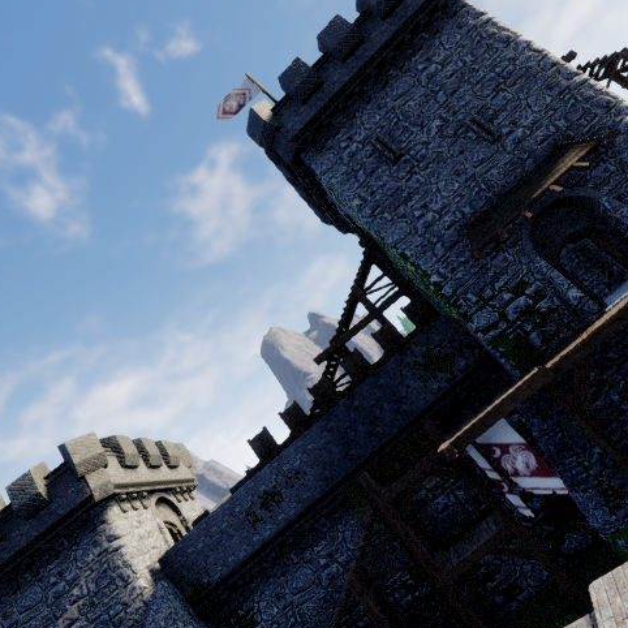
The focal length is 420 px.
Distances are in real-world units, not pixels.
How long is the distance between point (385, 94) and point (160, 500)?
973 inches

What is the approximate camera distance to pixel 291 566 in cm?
1830

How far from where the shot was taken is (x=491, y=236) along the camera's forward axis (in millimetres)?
15713

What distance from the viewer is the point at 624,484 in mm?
12482

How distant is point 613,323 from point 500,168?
7761 mm

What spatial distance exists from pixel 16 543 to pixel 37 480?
2825 millimetres

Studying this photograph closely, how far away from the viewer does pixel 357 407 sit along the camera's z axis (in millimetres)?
18632

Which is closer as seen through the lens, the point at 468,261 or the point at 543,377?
the point at 543,377

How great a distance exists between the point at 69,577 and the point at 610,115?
29.3m

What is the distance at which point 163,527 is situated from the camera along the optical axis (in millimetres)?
21598

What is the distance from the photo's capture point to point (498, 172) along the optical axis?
660 inches

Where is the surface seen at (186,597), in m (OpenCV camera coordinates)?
(-5.76, 12.91, 18.74)

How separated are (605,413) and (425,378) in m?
6.55

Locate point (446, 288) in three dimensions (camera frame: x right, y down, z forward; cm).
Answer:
(530, -100, 1666)

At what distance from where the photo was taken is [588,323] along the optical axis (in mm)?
14864

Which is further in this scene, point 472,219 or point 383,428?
point 383,428

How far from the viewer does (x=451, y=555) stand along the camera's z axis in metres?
15.0

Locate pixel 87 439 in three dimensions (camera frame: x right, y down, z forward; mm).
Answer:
(-10853, 6062, 19975)

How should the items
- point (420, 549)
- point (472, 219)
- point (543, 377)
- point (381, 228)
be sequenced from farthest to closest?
point (381, 228) → point (472, 219) → point (420, 549) → point (543, 377)

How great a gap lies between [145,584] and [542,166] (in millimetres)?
23795

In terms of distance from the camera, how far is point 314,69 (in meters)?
19.9

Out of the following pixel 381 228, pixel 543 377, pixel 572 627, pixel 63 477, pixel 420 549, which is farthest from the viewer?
pixel 63 477

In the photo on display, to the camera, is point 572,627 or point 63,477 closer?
point 572,627
